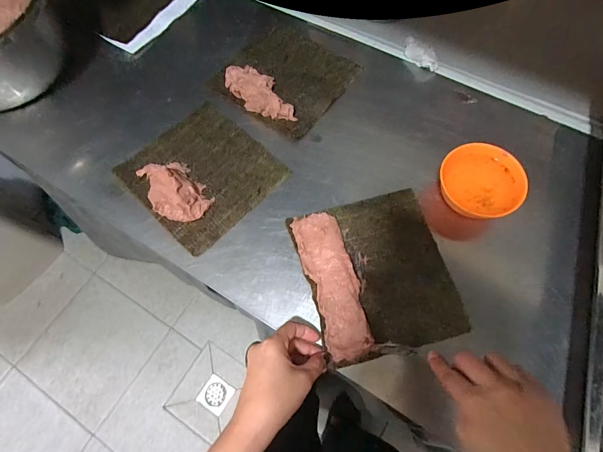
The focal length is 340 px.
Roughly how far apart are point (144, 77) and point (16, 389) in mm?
1236

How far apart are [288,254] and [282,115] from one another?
22.3 cm

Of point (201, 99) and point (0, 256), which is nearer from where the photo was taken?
point (201, 99)

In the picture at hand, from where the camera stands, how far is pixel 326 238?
443 mm

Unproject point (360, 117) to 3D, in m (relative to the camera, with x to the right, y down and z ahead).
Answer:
(0.093, -0.172, 0.530)

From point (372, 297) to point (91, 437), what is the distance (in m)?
1.189

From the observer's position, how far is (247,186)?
491 millimetres

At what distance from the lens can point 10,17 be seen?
474 mm

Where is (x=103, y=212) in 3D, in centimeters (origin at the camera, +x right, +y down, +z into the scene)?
(-30.1, -2.0, 50.8)

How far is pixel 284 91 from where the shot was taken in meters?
0.548

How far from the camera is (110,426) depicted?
1.109 m

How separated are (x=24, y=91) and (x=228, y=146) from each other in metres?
0.332

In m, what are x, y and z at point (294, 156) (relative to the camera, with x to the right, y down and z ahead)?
(-0.010, -0.106, 0.507)

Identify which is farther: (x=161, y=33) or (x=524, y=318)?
(x=161, y=33)

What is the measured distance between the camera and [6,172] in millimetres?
1329

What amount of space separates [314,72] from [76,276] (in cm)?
122.5

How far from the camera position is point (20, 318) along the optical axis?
50.15 inches

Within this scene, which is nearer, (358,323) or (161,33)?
(358,323)

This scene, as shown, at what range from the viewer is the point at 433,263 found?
0.435 m

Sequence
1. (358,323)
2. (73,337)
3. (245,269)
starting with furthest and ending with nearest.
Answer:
1. (73,337)
2. (245,269)
3. (358,323)

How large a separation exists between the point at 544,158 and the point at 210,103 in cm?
52.1

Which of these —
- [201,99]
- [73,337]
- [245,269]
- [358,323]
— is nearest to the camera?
[358,323]

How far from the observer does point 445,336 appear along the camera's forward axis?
405mm
